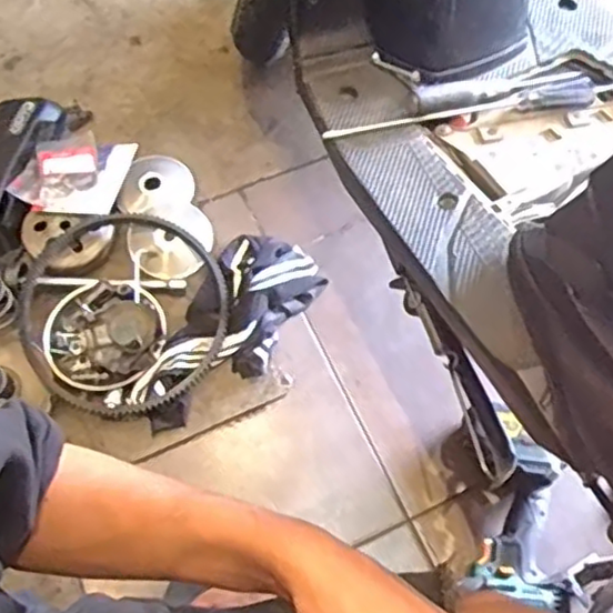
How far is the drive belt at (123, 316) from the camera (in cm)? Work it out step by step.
Edges: (16, 316), (228, 316)
True size: about 28.3 cm
Size in pixels = 228 - 16 = 212 px
Focal length: about 730 px
Distance from the camera = focal length * true size / size in pixels = 730 * 28.3 / 212 = 97.4 cm
